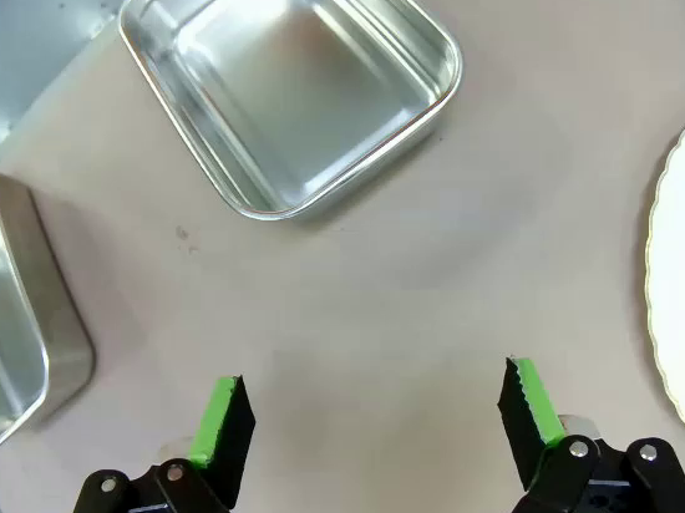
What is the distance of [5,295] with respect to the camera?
11.14 inches

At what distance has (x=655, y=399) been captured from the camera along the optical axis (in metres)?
0.204

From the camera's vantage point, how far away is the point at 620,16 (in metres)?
0.225

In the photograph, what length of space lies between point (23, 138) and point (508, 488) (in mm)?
421

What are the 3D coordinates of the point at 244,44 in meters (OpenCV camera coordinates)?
(-0.062, -0.135, 0.261)

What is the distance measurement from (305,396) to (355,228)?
9.6cm

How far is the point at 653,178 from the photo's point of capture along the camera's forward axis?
21.5cm

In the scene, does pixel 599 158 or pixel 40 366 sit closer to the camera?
pixel 599 158

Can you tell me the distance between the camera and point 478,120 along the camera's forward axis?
0.236 m

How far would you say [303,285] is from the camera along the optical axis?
0.244m

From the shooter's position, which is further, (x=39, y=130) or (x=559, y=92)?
(x=39, y=130)

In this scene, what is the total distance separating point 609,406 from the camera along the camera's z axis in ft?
0.685

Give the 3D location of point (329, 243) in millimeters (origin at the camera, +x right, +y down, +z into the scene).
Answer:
(-7, -7, 244)

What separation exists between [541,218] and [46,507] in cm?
40.6

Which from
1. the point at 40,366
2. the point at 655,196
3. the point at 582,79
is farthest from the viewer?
the point at 40,366

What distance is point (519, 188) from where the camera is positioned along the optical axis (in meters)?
0.229

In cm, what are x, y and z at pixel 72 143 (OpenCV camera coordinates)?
(-19.5, -8.2, 28.0)

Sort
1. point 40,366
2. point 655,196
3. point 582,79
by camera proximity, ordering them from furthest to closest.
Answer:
point 40,366, point 582,79, point 655,196

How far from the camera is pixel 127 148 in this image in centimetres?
27.1

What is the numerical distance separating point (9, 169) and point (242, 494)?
0.304 m

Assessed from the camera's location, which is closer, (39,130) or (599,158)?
(599,158)

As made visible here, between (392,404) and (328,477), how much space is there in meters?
0.057

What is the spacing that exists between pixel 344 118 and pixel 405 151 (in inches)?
1.65
